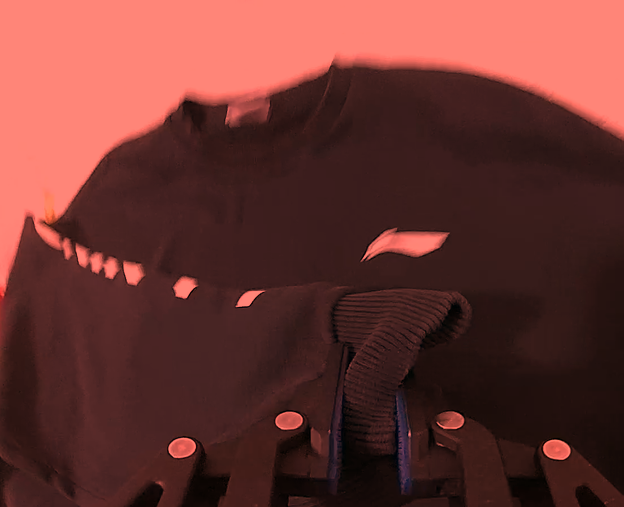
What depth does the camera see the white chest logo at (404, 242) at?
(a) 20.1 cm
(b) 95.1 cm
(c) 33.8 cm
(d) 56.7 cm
a
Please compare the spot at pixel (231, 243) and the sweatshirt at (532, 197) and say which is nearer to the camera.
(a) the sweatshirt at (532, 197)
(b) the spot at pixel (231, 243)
a
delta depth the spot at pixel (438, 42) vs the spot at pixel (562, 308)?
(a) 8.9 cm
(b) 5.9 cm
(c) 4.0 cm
a
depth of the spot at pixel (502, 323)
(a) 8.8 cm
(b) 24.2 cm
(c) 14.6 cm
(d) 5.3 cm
c
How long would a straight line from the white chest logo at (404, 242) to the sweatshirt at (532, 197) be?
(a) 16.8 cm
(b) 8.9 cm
b
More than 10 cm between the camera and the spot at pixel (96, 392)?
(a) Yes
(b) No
a
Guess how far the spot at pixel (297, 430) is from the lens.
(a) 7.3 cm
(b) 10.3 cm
a
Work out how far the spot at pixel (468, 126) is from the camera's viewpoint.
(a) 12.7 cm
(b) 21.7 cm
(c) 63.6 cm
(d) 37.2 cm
b
